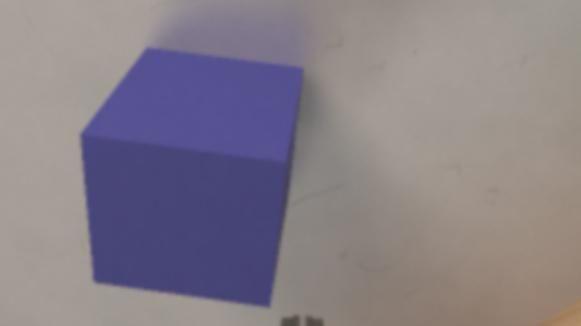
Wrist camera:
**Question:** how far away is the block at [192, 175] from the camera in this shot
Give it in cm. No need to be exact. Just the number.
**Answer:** 14

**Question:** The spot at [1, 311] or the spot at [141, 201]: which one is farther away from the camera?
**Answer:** spot at [1, 311]

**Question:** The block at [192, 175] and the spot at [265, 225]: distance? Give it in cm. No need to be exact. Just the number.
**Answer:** 2

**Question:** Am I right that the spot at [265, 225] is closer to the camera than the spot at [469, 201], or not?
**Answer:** yes

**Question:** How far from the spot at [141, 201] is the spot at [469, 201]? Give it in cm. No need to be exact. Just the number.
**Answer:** 11

